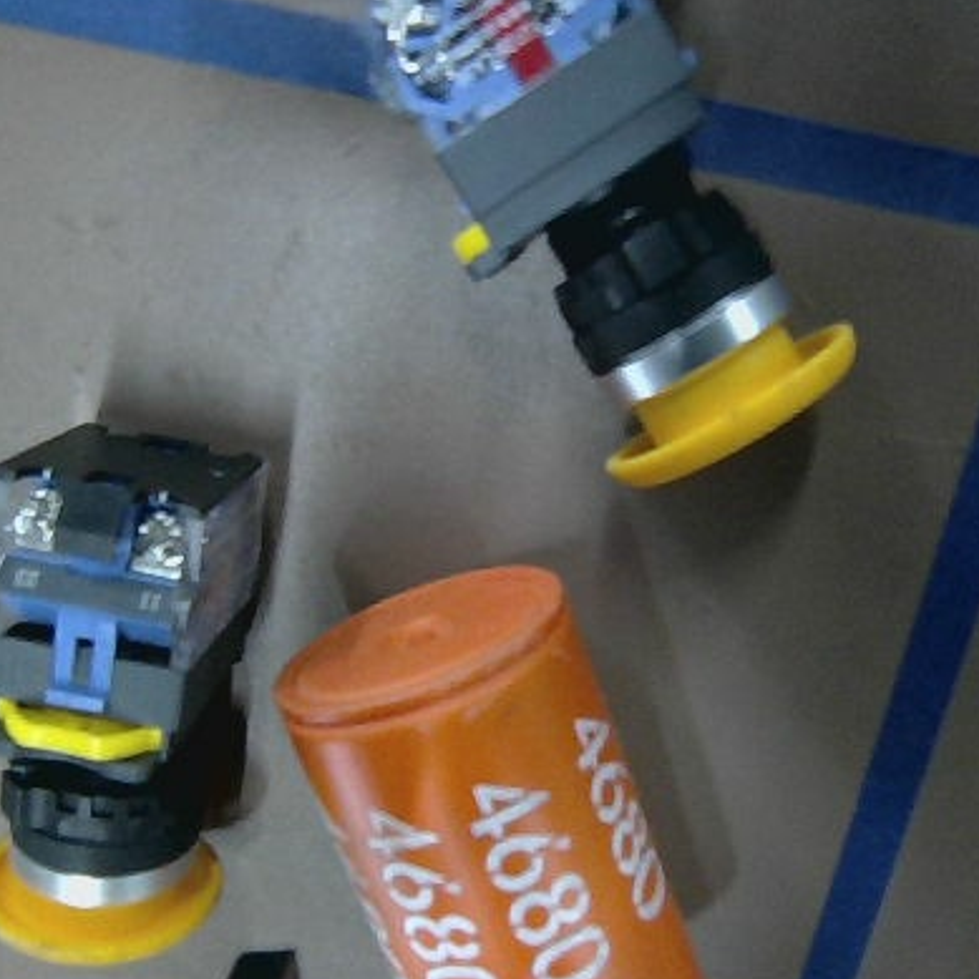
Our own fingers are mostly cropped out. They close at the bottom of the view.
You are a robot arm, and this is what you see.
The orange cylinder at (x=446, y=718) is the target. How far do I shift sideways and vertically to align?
left by 2.7 centimetres, then up by 3.5 centimetres
